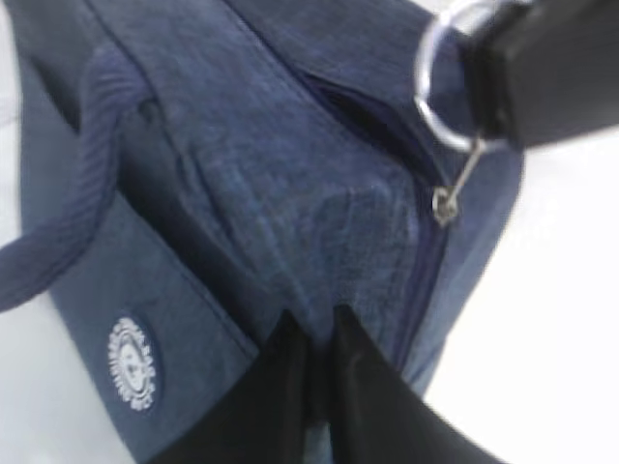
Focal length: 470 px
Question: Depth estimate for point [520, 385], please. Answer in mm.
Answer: 265 millimetres.

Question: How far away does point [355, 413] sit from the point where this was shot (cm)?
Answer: 7.3 centimetres.

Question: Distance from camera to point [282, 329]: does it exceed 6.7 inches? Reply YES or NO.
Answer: NO.

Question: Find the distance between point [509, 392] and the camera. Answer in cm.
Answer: 26.1 centimetres.

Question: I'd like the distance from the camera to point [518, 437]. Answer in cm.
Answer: 24.5 centimetres.

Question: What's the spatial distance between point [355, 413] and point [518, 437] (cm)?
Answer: 21.5 centimetres.

